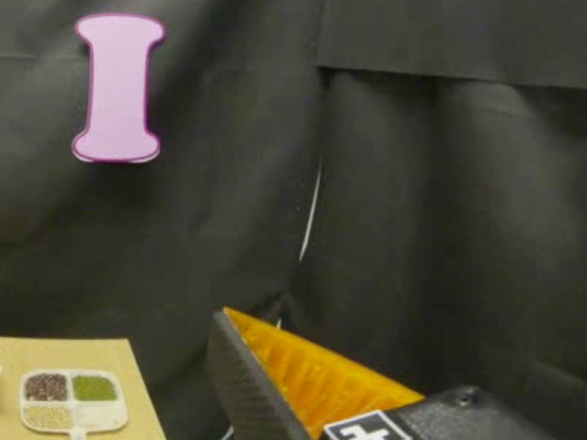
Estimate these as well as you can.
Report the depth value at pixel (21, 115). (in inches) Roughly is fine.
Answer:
28 inches
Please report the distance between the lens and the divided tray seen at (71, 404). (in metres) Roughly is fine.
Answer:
0.61 metres
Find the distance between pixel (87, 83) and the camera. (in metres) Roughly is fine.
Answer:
0.75 metres
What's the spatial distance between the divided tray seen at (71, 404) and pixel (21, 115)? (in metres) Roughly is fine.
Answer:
0.58 metres
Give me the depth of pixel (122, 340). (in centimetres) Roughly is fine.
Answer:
84 centimetres
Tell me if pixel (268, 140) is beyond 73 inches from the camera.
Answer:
no
